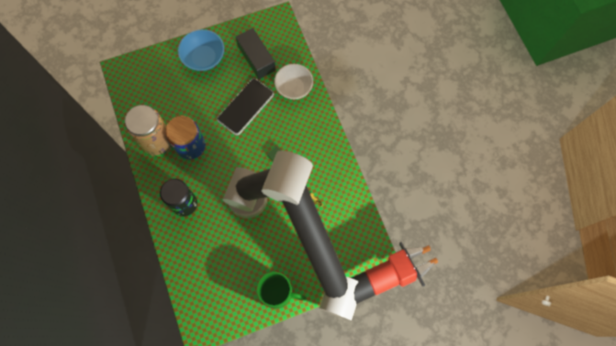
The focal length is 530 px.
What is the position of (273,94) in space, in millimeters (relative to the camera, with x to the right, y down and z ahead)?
(-94, -212, 1431)

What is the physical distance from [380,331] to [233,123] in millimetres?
1106

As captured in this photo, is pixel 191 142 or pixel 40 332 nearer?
pixel 40 332

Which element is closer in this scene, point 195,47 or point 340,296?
point 340,296

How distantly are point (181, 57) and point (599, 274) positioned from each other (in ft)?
5.93

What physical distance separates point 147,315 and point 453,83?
1610 mm

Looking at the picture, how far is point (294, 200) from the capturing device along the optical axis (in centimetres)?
100.0

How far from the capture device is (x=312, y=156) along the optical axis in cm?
138.9

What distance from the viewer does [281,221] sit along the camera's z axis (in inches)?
52.67

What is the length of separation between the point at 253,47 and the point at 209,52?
0.14m

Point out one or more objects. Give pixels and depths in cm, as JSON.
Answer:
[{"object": "jar", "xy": [185, 137], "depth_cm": 127.5}, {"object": "phone", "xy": [245, 106], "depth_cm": 141.9}, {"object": "bowl", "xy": [294, 81], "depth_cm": 144.7}]

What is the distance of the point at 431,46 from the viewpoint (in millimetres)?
2432

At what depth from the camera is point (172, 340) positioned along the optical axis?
68.23 inches

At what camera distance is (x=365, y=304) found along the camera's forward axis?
6.878 feet

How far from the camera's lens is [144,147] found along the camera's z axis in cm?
131.5

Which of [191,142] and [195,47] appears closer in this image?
[191,142]

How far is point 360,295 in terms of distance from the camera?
115.7cm

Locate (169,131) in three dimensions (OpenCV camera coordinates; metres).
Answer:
(-0.332, -0.099, 1.279)
